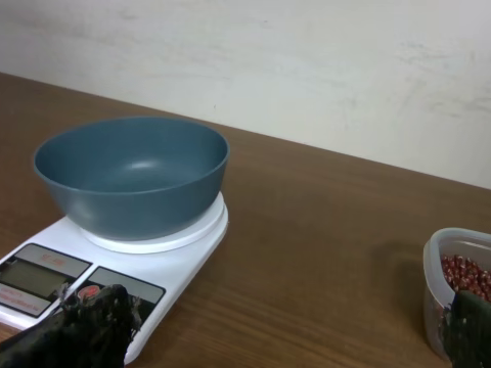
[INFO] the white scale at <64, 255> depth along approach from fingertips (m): 0.17
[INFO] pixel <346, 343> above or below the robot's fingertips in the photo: below
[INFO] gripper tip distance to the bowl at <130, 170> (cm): 34
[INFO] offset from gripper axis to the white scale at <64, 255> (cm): 20 to the left / 11 down
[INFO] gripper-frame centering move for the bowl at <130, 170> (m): 0.19 to the left / 0.07 down
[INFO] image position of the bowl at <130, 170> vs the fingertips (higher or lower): higher
